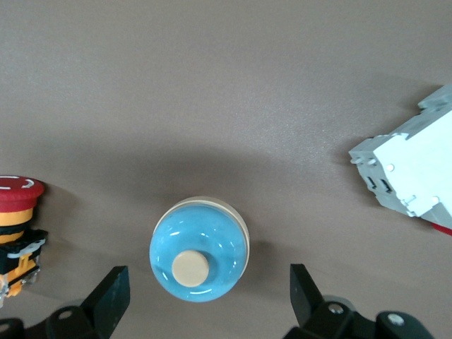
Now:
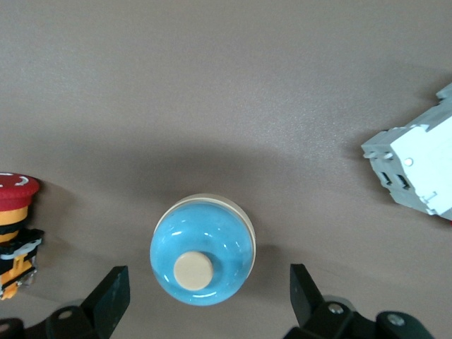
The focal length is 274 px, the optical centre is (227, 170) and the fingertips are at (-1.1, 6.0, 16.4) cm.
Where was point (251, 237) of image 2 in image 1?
[245, 237]
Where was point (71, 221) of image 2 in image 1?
[74, 222]
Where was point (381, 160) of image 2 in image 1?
[366, 166]
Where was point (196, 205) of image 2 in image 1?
[193, 207]
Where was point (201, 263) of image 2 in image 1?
[197, 262]
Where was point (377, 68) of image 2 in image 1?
[363, 80]
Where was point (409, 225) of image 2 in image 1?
[393, 227]
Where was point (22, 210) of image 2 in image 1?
[28, 211]
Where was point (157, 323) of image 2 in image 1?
[156, 320]
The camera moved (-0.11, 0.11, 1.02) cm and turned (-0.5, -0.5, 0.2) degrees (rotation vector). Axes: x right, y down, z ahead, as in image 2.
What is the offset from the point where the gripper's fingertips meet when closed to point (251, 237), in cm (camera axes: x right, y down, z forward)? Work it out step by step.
Same point in image 1: (245, 237)
Lens distortion: small
Corrected for the turn = (245, 237) rotated by (0.5, 0.5, -0.2) degrees = (248, 234)
Disparity in x = 248 - 251 = -3 px, too small to triangulate
Estimated depth ≈ 16.1 cm
Right of the camera = (x - centre x) · depth / focal length = (251 - 227) · 16.1 / 274 = 1.4 cm
Down from the camera = (y - centre y) · depth / focal length = (237 - 170) · 16.1 / 274 = 3.9 cm
Offset = (right, down, depth) - fingertips = (1.4, 3.9, 16.1) - (-1.1, 6.0, 16.4) = (2.5, -2.1, -0.3) cm
Is that point where the fingertips would close? no
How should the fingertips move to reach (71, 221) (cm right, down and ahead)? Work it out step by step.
Same point in image 1: (74, 222)
Lens distortion: small
Corrected for the turn = (74, 222) rotated by (0.5, 0.5, -0.2) degrees = (78, 220)
Disparity in x = 78 - 71 = 7 px, too small to triangulate
Estimated depth ≈ 18.1 cm
Right of the camera = (x - centre x) · depth / focal length = (71 - 227) · 18.1 / 274 = -10.3 cm
Down from the camera = (y - centre y) · depth / focal length = (221 - 170) · 18.1 / 274 = 3.4 cm
Offset = (right, down, depth) - fingertips = (-10.3, 3.4, 18.1) - (-1.1, 6.0, 16.4) = (-9.2, -2.6, 1.7) cm
Is that point where the fingertips would close? no
